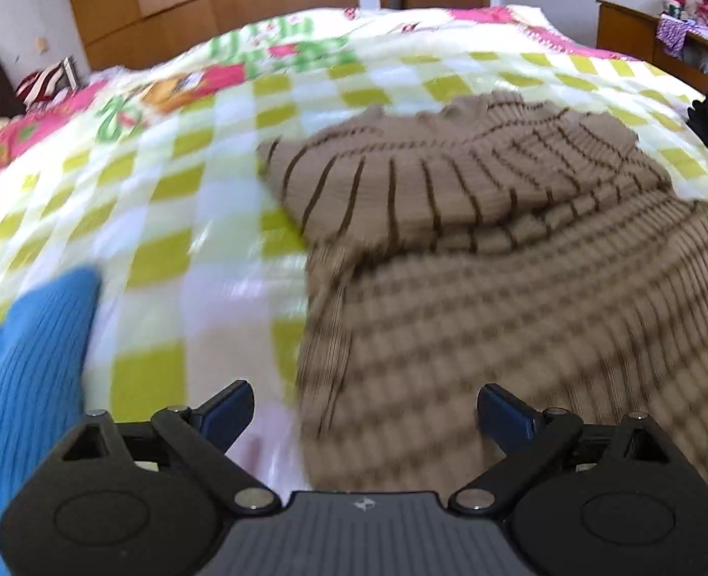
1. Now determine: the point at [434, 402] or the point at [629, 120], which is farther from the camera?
point at [629, 120]
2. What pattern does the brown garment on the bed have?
The brown garment has a pattern of dark stripes.
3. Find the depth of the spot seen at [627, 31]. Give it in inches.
35.7
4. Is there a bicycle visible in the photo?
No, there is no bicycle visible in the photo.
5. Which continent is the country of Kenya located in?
Kenya is located in Africa.
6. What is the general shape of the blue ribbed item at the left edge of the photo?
The visible part of the blue ribbed item has a rounded upper end.
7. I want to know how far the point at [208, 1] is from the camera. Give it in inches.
60.3
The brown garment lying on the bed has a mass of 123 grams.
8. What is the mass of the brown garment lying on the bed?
123 grams.
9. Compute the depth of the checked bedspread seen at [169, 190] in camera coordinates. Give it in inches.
13.0
